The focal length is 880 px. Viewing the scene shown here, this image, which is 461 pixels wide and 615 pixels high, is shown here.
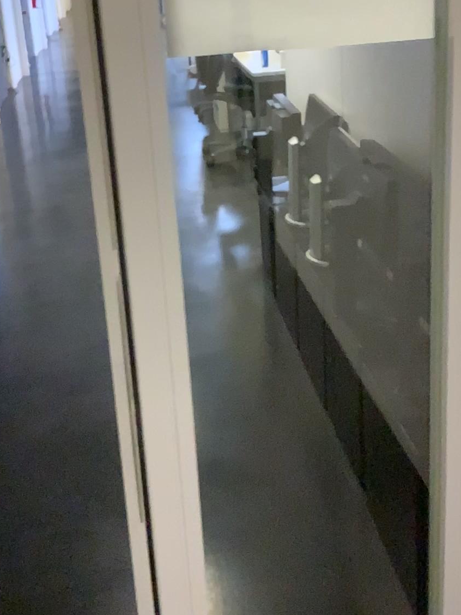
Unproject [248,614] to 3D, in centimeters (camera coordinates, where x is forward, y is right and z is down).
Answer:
(221, 4, 74)

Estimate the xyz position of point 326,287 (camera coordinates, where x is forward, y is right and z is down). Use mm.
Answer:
(3033, 332, -71)

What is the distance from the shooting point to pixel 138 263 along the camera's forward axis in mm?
960

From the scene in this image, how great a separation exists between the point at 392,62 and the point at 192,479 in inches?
73.5

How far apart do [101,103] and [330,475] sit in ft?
6.57

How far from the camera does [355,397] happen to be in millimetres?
2841

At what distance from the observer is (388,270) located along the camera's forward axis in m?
2.45

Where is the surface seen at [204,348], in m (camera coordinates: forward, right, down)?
(3.55, -0.11, 0.16)

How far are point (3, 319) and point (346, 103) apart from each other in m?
1.81

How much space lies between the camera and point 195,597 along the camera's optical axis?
3.75 ft

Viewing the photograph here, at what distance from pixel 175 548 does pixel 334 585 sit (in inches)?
50.6

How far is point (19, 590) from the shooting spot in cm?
232

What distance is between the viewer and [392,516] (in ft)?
8.06

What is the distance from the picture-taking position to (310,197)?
11.4 ft

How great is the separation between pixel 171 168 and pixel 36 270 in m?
3.63

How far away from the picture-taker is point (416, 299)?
2319 millimetres

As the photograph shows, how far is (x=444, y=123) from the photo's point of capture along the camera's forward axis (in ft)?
3.13
